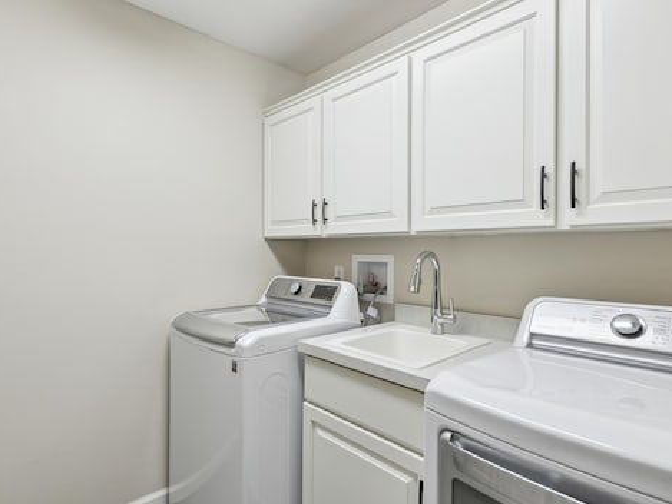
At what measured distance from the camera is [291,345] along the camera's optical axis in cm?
147

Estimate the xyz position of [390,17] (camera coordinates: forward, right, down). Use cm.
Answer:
(184, 27, -114)

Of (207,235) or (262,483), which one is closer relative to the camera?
(262,483)

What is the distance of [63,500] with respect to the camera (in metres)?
1.56

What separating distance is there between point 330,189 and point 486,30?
2.95 feet

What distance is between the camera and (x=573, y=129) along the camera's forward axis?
1.08 meters

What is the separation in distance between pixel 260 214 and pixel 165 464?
4.61ft

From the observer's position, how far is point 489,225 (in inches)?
50.1

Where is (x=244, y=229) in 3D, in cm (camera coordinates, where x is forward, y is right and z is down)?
(217, -53, -13)

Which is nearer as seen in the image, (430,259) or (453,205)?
(453,205)

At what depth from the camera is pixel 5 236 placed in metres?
1.45

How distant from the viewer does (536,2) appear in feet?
3.75

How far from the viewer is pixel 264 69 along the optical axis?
2.26m

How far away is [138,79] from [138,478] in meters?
1.90

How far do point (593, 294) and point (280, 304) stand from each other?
1.44 m

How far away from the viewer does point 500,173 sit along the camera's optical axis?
4.07ft

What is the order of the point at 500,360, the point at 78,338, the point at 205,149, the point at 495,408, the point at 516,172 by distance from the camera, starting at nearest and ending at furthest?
1. the point at 495,408
2. the point at 500,360
3. the point at 516,172
4. the point at 78,338
5. the point at 205,149

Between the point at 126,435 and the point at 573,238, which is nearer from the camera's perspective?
the point at 573,238

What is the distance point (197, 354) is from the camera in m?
1.54

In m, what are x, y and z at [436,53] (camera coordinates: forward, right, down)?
(1.40, 0.37, -0.73)

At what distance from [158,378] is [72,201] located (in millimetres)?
905

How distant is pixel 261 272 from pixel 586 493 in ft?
6.14

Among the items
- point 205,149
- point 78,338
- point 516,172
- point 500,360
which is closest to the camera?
point 500,360
